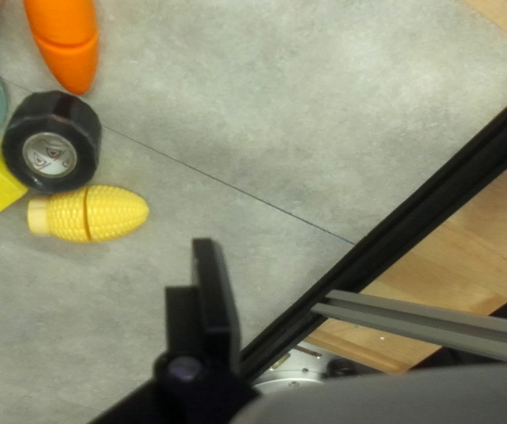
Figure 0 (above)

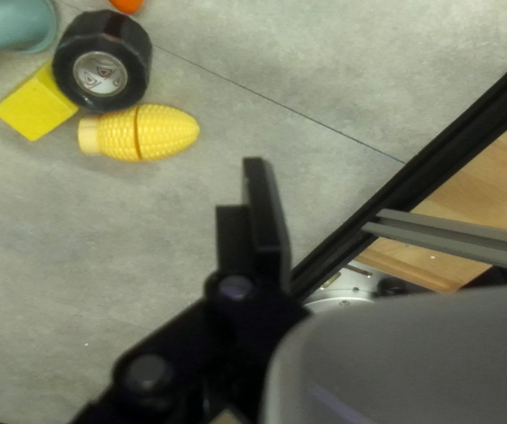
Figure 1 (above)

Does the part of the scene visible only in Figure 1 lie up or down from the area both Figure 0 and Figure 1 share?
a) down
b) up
a
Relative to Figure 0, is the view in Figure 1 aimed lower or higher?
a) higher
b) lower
b
